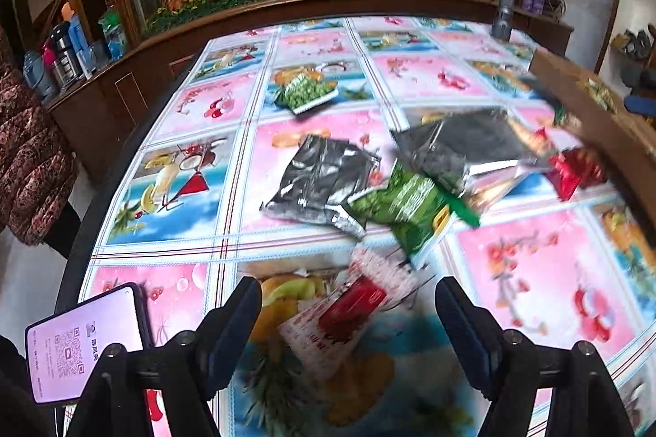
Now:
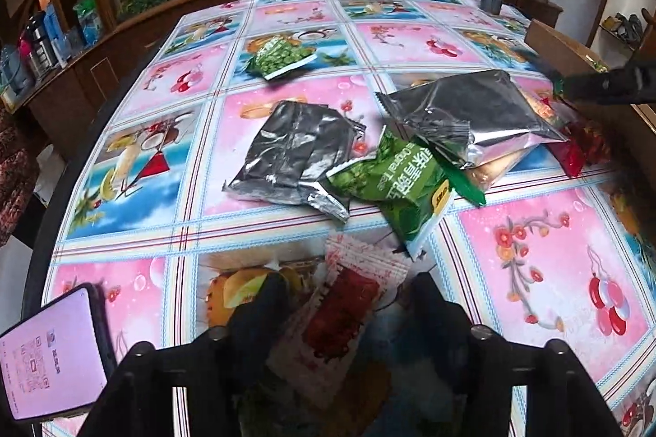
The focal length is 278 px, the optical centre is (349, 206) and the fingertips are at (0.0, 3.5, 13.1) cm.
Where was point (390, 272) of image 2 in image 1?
[399, 280]
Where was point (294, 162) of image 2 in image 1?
[321, 189]
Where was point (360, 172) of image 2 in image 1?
[374, 199]
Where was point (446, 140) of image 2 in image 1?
[446, 173]
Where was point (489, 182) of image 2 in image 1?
[484, 207]
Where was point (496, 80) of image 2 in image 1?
[492, 118]
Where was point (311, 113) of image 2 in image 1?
[335, 147]
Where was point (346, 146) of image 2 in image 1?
[364, 176]
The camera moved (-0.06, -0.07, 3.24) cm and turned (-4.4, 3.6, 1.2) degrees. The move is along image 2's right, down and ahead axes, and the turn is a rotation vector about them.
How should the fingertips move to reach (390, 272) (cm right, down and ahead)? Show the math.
In image 1: (399, 280)
Lens distortion: too large to triangulate
Estimated depth ≈ 11.8 cm
Right of the camera = (x − centre x) × depth ÷ focal length = (390 − 349) × 11.8 ÷ 278 = 1.7 cm
Down from the camera = (y − centre y) × depth ÷ focal length = (272 − 206) × 11.8 ÷ 278 = 2.8 cm
From the fingertips = (right, down, depth) − fingertips = (1.7, 2.8, 11.8) − (0.0, 3.5, 13.1) = (1.7, -0.7, -1.3) cm
Between the fingers? yes
